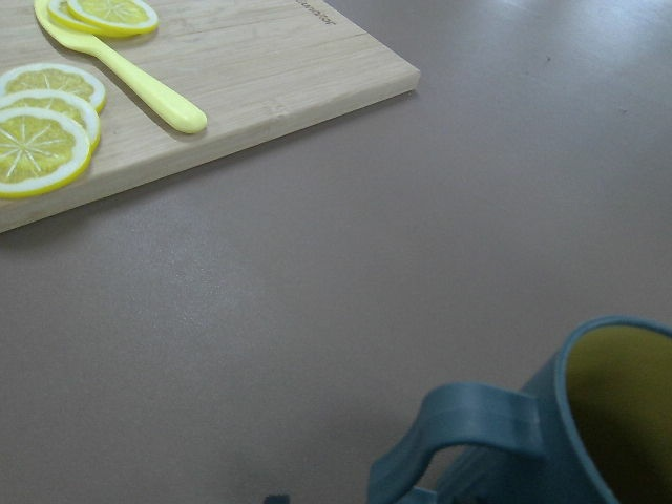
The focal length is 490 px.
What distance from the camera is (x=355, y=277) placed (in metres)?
0.263

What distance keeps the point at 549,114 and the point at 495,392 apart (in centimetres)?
36.9

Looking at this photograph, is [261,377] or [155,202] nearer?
[261,377]

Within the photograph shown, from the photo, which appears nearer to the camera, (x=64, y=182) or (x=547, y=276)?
(x=64, y=182)

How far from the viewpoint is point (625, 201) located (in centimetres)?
36.9

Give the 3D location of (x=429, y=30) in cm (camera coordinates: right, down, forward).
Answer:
(9.4, -22.6, 49.2)

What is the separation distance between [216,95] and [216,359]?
179 mm

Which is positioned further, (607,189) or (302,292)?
(607,189)

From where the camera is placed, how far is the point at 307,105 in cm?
32.9

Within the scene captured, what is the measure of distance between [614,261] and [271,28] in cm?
30.5

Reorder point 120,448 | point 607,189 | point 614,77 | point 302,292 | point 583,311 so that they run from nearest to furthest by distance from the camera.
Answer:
point 120,448 → point 302,292 → point 583,311 → point 607,189 → point 614,77

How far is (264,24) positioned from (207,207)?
19.6 centimetres

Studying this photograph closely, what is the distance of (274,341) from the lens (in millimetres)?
227

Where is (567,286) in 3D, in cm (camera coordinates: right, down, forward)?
(14.0, 1.9, 29.5)

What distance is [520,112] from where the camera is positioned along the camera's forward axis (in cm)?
42.3

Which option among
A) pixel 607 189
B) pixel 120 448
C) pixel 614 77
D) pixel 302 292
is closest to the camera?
pixel 120 448

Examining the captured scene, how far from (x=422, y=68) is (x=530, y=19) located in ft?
0.780

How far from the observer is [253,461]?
192mm

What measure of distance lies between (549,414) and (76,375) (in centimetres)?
17.6

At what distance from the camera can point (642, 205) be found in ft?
1.217

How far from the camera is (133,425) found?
0.624 ft

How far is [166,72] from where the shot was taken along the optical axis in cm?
31.7

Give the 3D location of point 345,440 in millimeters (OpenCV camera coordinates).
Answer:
(4, 78, 205)
